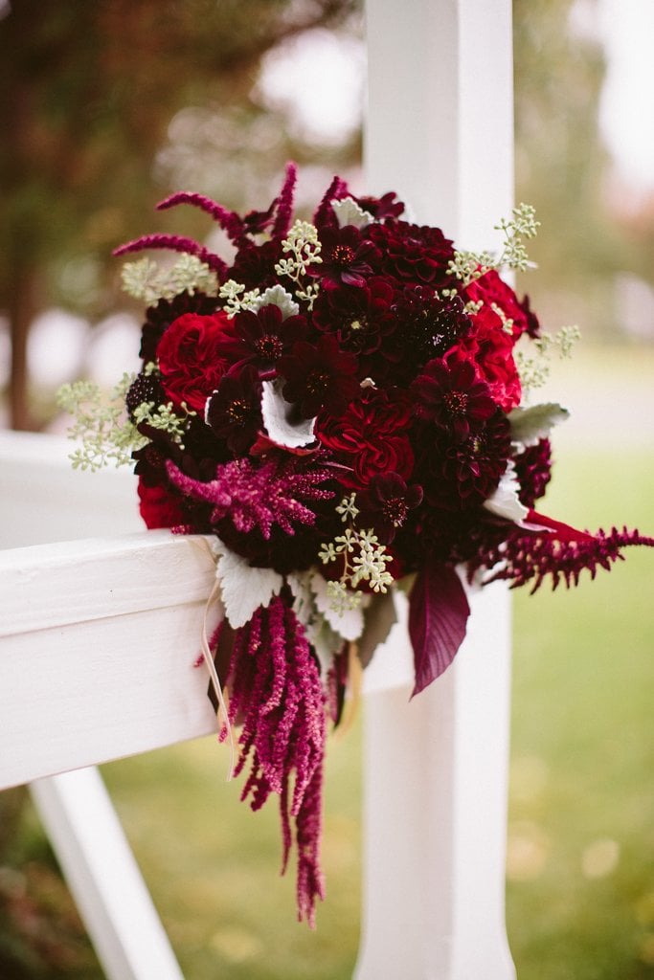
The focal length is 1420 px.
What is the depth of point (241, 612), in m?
0.91
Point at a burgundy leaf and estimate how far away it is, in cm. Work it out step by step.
Location: (436, 621)
Opposite edges: (423, 689), (442, 565)
Apparent size = sqrt((442 - 423)^2 + (689 - 565)^2) = 125 px
Actual size ≈ 8.4 cm
Depth = focal length * actual size / apparent size = 1420 * 8.4 / 125 = 95.4 cm
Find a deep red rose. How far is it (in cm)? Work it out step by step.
Location: (493, 357)
Opposite edges: (478, 313), (511, 409)
Apparent size = sqrt((511 - 478)^2 + (409 - 313)^2) = 102 px
Actual size ≈ 6.8 cm
Depth = focal length * actual size / apparent size = 1420 * 6.8 / 102 = 94.7 cm
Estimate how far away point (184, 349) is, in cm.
94.6
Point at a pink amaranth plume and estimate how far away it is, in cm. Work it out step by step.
Location: (282, 734)
Opposite edges: (261, 608), (312, 925)
Apparent size = sqrt((312 - 261)^2 + (925 - 608)^2) = 321 px
Actual size ≈ 21.2 cm
Depth = focal length * actual size / apparent size = 1420 * 21.2 / 321 = 93.8 cm
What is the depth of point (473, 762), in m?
1.16
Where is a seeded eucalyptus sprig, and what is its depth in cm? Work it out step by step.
Location: (508, 250)
Opposite edges: (457, 278), (536, 220)
Apparent size = sqrt((536 - 457)^2 + (278 - 220)^2) = 98 px
Actual size ≈ 6.7 cm
Depth = focal length * actual size / apparent size = 1420 * 6.7 / 98 = 97.1 cm
